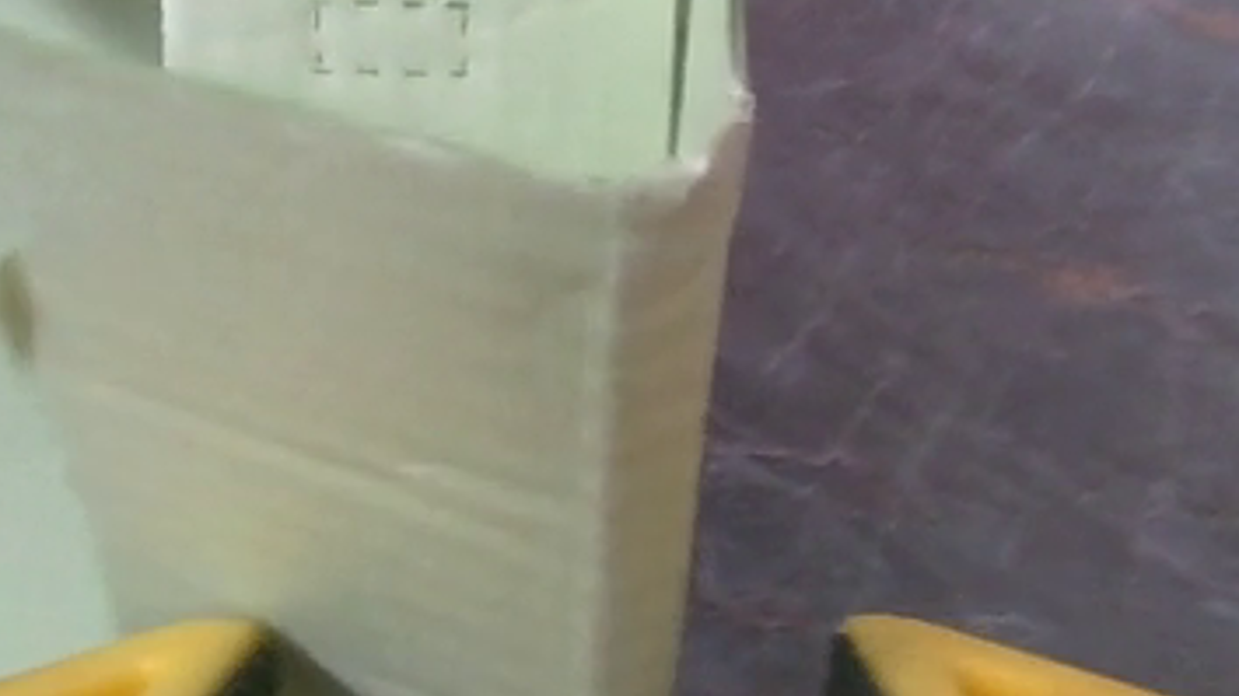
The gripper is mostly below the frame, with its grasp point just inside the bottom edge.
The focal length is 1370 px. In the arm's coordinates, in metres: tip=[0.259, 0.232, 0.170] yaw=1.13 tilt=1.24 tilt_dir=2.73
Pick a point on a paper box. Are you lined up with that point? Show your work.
Paper box: at (365, 285)
Where the gripper would land if lowered vertically: (551, 681)
Offset right in the picture ~ -0.008 m
Offset up in the picture ~ 0.005 m
Picture right, in the arm's axes = (cos(yaw), sin(yaw)) = (cos(1.13), sin(1.13)) = (0.427, 0.904)
Picture up, in the arm's axes = (-sin(yaw), cos(yaw)) = (-0.904, 0.427)
Move = offset right * picture right + offset up * picture up = -0.008 * (0.427, 0.904) + 0.005 * (-0.904, 0.427) = (-0.008, -0.005) m
Target = tip + move = (0.259, 0.232) + (-0.008, -0.005) = (0.251, 0.227) m
Distance to move = sqrt((-0.008)**2 + (-0.005)**2) = 0.009 m
Lined up (within 0.02 m)? 0.009 < 0.02, so yes
